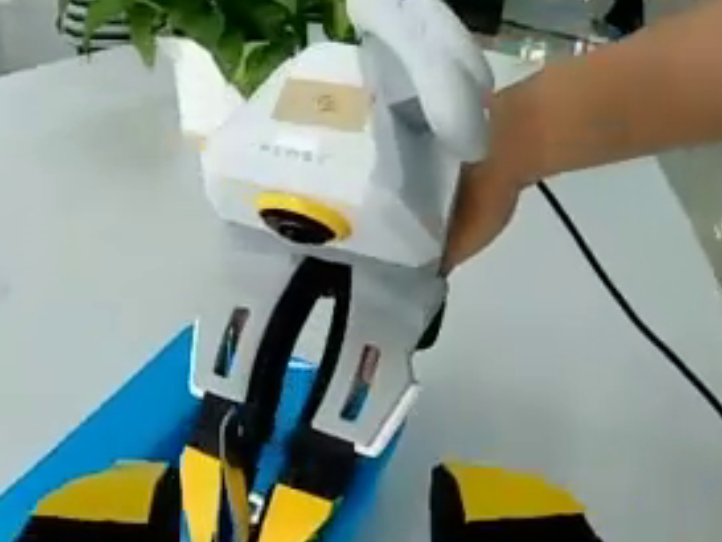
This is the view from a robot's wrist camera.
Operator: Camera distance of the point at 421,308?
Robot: ~18.9 centimeters
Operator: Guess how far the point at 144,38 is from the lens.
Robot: ~57.6 centimeters
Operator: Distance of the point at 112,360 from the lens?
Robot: ~32.0 centimeters
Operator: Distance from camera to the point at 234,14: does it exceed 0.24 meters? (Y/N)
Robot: Y
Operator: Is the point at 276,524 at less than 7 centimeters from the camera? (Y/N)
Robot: N
